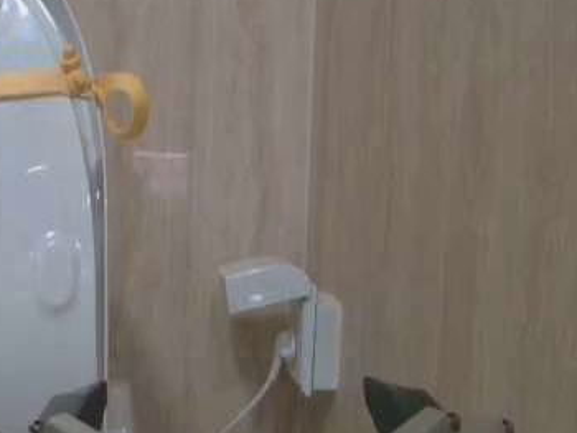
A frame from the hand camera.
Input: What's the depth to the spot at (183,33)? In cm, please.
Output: 81
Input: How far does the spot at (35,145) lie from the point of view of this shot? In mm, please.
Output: 415
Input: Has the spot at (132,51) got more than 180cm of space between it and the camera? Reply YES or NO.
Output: NO
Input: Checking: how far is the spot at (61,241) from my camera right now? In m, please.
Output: 0.40
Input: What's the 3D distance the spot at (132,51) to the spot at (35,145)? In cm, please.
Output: 40
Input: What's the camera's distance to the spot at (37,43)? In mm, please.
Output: 451
